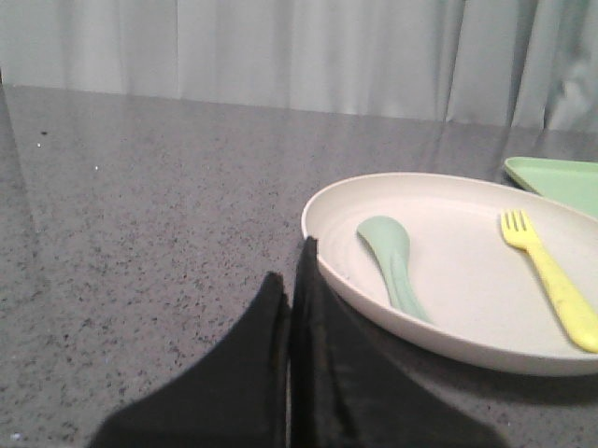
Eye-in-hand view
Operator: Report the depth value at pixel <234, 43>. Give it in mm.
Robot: 732
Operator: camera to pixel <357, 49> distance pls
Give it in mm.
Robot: 733
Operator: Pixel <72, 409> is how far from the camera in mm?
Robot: 193
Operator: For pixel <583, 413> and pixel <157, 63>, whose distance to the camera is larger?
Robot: pixel <157, 63>
